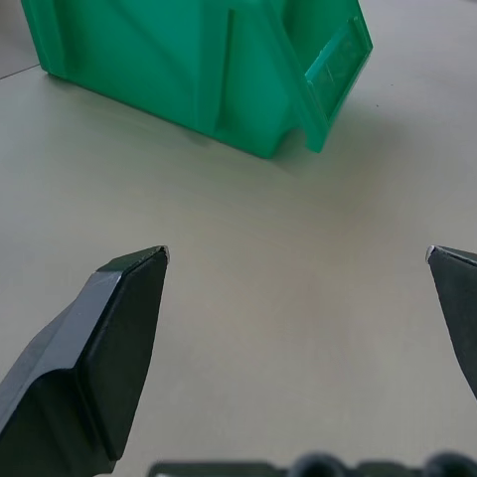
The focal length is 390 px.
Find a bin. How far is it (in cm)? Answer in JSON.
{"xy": [199, 69], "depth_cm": 17.5}
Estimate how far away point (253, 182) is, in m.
0.193
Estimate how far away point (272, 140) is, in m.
0.192
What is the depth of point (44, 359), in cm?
6.0
